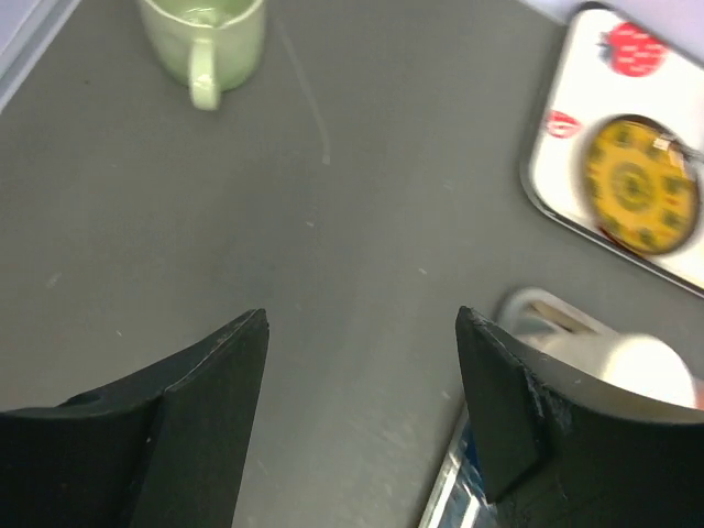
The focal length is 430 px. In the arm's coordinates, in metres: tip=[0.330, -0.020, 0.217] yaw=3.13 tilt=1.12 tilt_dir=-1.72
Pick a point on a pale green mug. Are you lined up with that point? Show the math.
Pale green mug: at (206, 41)
Spot straight below the gripper: (293, 345)
Offset right in the picture ~ -0.074 m
Offset up in the picture ~ 0.192 m
Picture right, in the arm's axes = (cos(yaw), sin(yaw)) = (cos(3.13), sin(3.13)) = (-1.000, 0.012)
Picture up, in the arm's axes = (-sin(yaw), cos(yaw)) = (-0.012, -1.000)
Move = offset right * picture right + offset up * picture up = -0.074 * (-1.000, 0.012) + 0.192 * (-0.012, -1.000) = (0.072, -0.193) m
Target = tip + move = (0.330, -0.020) + (0.072, -0.193) = (0.402, -0.213) m
Length of the move = sqrt(0.072**2 + (-0.193)**2) = 0.206 m
Lined up (within 0.02 m)? 0.206 >= 0.02, so no
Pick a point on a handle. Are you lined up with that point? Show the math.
Handle: at (201, 63)
Spot straight below the gripper: (293, 345)
Offset right in the picture ~ -0.075 m
Offset up in the picture ~ 0.174 m
Picture right, in the arm's axes = (cos(yaw), sin(yaw)) = (cos(3.13), sin(3.13)) = (-1.000, 0.012)
Picture up, in the arm's axes = (-sin(yaw), cos(yaw)) = (-0.012, -1.000)
Move = offset right * picture right + offset up * picture up = -0.075 * (-1.000, 0.012) + 0.174 * (-0.012, -1.000) = (0.073, -0.175) m
Target = tip + move = (0.330, -0.020) + (0.073, -0.175) = (0.403, -0.195) m
Length of the move = sqrt(0.073**2 + (-0.175)**2) = 0.190 m
Lined up (within 0.02 m)? 0.190 >= 0.02, so no
